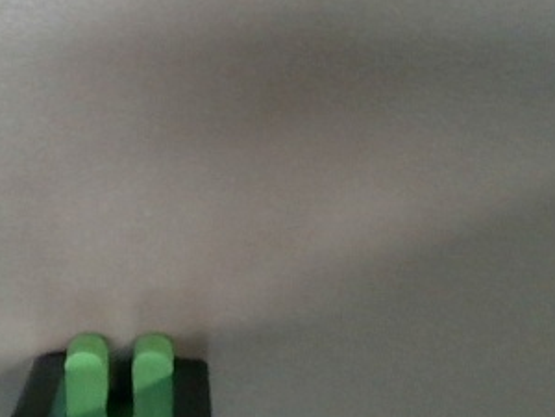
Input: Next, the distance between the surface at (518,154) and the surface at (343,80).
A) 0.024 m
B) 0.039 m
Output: B
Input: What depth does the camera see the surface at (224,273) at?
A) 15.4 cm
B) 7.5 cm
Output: A
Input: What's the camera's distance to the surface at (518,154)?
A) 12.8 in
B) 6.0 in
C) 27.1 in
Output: B
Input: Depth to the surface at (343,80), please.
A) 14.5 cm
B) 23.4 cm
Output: A
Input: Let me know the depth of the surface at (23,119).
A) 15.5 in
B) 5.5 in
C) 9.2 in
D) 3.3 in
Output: B
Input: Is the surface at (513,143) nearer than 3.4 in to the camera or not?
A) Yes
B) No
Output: B
